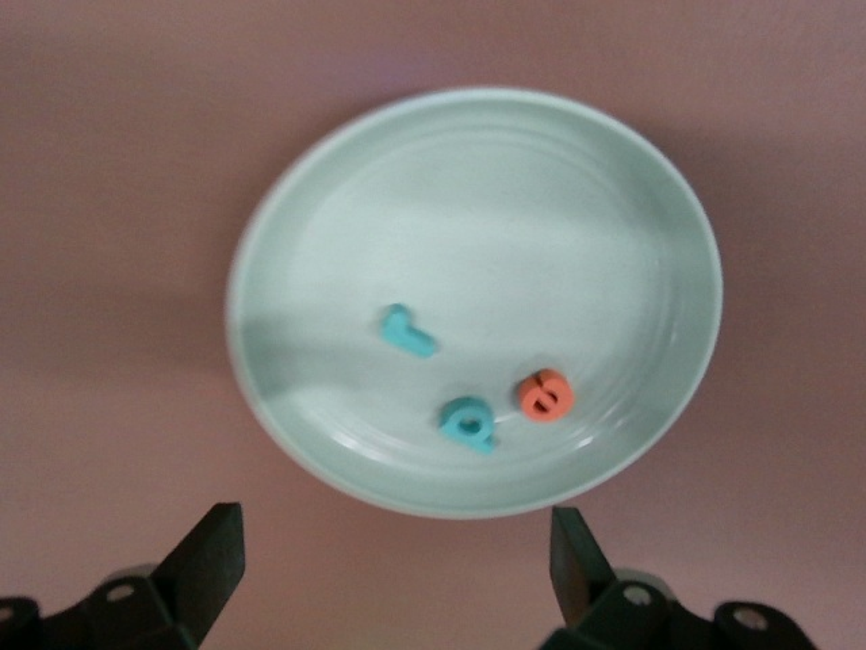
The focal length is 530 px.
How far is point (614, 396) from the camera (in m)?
0.25
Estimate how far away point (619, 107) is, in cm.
19.5
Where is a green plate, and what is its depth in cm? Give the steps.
Location: (541, 203)
Edges: (226, 304), (721, 304)
Apparent size = 721 - 226 = 495 px
Real size ≈ 19.4 cm
Depth = focal length · real size / apparent size = 530 · 19.4 / 495 = 20.8 cm
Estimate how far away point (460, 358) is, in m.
0.24
